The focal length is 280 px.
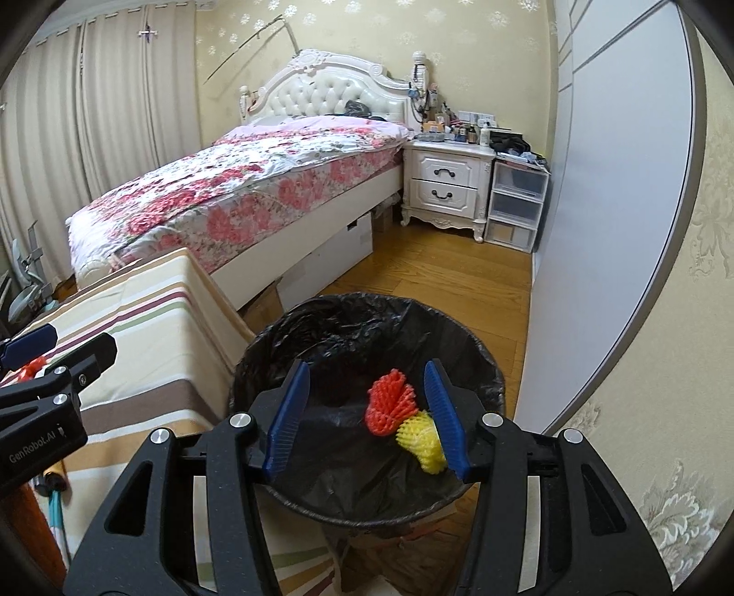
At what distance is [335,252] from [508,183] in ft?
3.441

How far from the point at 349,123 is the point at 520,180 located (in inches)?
41.18

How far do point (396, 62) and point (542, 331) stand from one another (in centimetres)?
194.3

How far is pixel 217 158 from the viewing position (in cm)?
116.6

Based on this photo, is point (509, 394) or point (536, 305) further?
point (536, 305)

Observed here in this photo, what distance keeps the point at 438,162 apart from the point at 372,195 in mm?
448

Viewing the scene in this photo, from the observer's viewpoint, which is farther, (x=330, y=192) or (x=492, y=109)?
(x=492, y=109)

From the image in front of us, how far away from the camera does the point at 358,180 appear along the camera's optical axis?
122.2 centimetres

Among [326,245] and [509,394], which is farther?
[326,245]

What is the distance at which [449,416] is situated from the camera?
0.081 meters

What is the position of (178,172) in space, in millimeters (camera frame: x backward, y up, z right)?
(-1030, 589, -899)

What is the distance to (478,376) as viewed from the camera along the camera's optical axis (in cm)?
27.5

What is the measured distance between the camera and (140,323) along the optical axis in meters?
0.223

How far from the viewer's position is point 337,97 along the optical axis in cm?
177.3

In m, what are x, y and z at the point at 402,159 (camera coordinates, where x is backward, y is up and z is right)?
(-1.545, 0.817, 0.208)

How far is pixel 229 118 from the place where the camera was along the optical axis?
2.391m

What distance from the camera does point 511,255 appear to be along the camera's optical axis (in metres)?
1.499
